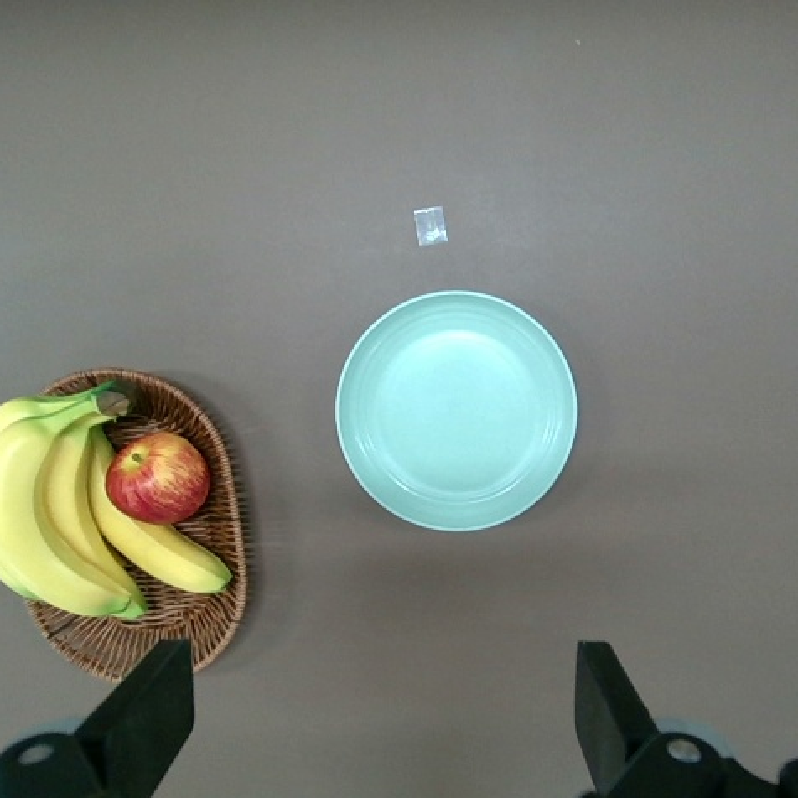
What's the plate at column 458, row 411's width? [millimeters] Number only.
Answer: 197
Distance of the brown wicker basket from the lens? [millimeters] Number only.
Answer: 581
